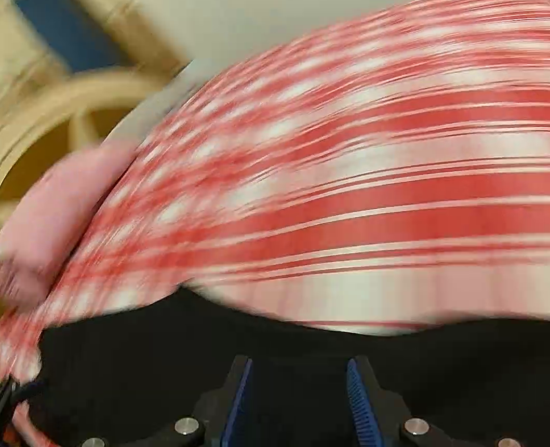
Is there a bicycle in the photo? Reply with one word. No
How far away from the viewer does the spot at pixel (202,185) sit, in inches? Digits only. 19.7
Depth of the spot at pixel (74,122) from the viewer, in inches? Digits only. 48.0
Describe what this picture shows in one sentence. A blurry view from a gripper shows a red and white checked fabric surface with a pink pillow on the left and a black cloth in front.
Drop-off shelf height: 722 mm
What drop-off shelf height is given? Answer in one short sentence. The drop-off shelf height is 722 mm.
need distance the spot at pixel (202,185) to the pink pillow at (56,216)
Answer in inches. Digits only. 19.6
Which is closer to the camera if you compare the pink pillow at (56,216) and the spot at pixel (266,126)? spot at pixel (266,126)
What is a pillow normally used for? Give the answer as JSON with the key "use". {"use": "supporting the head while resting or sleeping"}
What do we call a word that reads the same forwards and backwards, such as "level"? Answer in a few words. It's a palindrome
